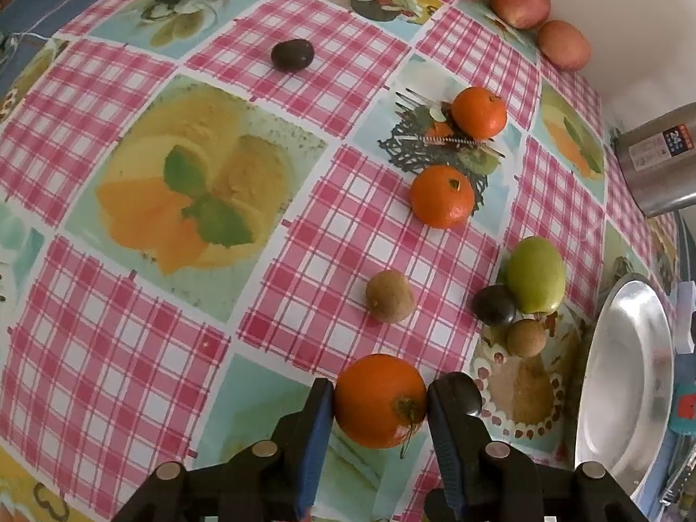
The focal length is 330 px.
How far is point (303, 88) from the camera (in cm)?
17.1
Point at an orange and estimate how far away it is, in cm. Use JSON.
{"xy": [440, 194], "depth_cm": 16.5}
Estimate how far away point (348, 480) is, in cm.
15.4
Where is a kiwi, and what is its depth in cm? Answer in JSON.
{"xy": [390, 299], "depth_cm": 15.6}
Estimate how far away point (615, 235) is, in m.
0.279
